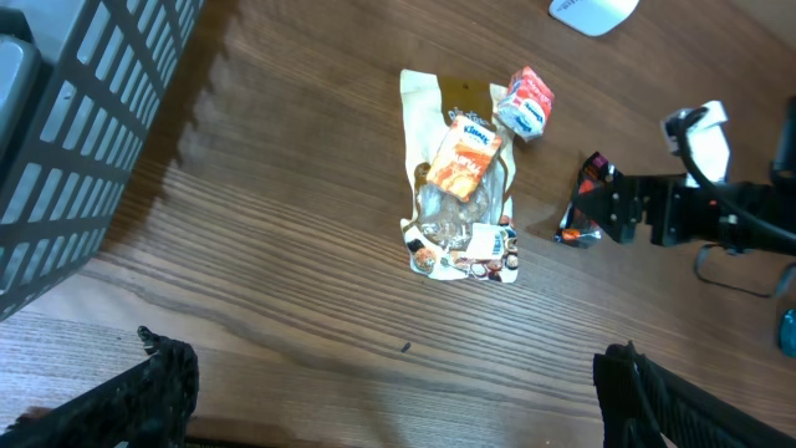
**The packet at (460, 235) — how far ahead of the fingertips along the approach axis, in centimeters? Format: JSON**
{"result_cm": 31.4}

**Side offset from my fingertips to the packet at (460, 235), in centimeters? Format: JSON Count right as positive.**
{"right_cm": 6.6}

